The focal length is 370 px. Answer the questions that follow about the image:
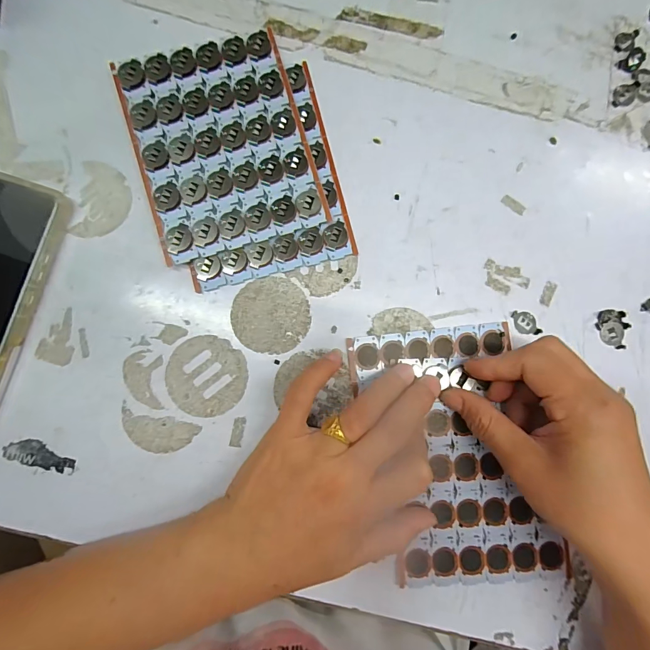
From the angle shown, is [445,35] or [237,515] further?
[445,35]

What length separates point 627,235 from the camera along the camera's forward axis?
28.0cm

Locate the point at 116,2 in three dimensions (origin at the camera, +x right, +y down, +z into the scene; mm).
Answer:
(-154, -240, 275)

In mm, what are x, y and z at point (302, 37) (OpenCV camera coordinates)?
(-17, -218, 282)

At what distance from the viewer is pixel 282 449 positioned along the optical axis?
220 millimetres

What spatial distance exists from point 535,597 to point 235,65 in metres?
0.428

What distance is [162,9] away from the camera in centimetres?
27.9

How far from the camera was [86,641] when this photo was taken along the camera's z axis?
18.1 centimetres

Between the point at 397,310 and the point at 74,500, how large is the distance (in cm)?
25.0

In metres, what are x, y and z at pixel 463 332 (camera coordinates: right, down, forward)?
(0.099, 0.006, 0.265)

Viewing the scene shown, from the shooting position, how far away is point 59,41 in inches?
10.72

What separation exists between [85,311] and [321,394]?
0.563 feet

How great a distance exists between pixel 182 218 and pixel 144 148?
5.3 cm

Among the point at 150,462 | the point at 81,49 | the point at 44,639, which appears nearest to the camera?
the point at 44,639

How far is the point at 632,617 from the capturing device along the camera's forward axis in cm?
19.0

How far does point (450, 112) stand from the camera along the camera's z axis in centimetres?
28.2

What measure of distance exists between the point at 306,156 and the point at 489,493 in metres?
0.266

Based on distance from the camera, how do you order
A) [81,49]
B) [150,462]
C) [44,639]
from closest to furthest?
1. [44,639]
2. [150,462]
3. [81,49]

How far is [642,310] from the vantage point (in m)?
0.276

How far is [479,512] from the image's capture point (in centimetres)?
25.2

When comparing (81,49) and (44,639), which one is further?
(81,49)

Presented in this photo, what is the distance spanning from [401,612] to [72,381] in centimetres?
26.6

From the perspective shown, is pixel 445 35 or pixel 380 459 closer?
pixel 380 459
